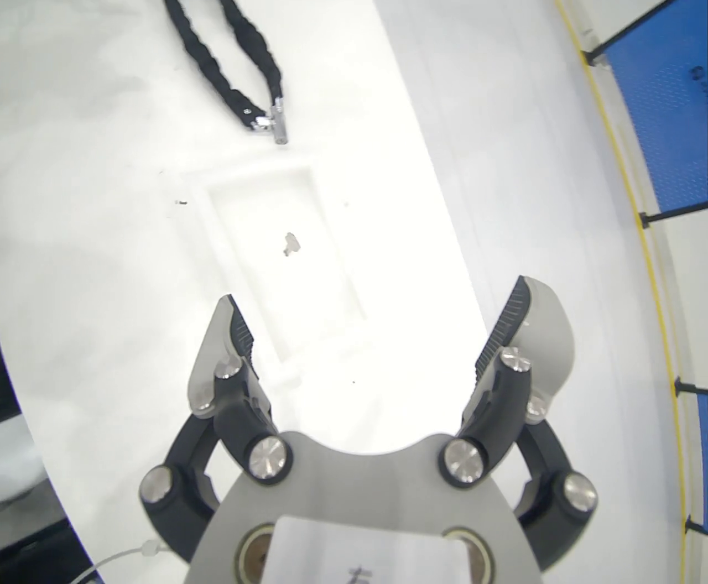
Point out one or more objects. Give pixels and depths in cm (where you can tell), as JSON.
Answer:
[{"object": "shallow white tray", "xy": [332, 286], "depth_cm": 38.0}, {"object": "black fabric-covered chain lock", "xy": [211, 68]}, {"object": "small metal key", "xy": [290, 244], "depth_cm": 36.2}]

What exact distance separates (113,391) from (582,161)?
250.6 centimetres

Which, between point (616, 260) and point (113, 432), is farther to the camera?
point (616, 260)

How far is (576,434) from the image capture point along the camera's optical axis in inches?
59.18

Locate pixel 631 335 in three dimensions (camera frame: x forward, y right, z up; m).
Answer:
(1.787, 1.902, -0.369)

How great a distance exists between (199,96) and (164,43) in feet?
0.29

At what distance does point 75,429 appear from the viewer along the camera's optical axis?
249 mm

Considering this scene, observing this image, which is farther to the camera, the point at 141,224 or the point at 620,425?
the point at 620,425

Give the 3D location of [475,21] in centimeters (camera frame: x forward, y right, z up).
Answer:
(150.9, 69.8, 157.8)

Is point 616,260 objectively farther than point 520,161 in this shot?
Yes

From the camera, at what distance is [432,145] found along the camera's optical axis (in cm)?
130.7

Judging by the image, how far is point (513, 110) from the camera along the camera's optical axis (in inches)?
60.86

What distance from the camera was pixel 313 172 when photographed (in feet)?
1.26

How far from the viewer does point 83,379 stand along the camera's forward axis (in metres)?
0.26

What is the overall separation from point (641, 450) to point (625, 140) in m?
2.35

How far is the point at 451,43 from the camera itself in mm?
1418

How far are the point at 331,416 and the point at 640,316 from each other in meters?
2.56

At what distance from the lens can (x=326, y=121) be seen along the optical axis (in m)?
0.40
